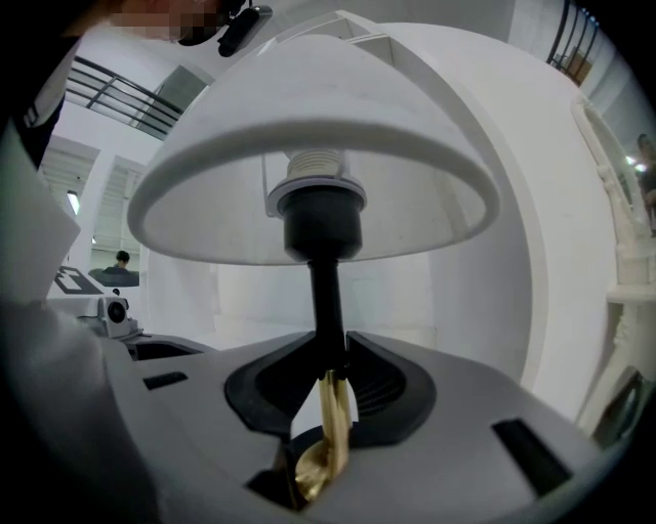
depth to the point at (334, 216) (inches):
3.7
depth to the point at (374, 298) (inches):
12.0
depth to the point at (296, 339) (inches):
3.6
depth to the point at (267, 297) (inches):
15.8
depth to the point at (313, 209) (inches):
3.7
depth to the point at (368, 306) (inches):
12.1
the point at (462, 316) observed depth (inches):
6.5
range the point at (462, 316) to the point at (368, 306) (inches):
6.9
